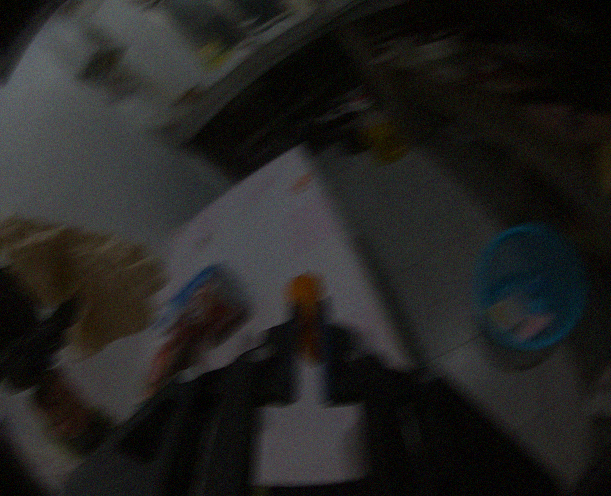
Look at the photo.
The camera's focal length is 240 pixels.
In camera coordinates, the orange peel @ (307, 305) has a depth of 11.4 cm.
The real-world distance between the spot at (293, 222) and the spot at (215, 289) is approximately 13.6 cm.
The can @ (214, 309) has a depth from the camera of 26.4 cm.
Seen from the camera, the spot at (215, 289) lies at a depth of 26.4 cm.
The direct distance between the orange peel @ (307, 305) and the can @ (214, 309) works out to 19.5 cm.
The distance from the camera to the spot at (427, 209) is 74.4 cm.
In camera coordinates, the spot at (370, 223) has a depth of 87.3 cm.
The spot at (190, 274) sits 43.7 cm from the camera.
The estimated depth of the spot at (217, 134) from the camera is 132.4 cm.
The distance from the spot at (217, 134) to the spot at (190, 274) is 128.0 cm.
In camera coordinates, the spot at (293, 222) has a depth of 31.8 cm.
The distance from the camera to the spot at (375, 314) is 18.5 cm.
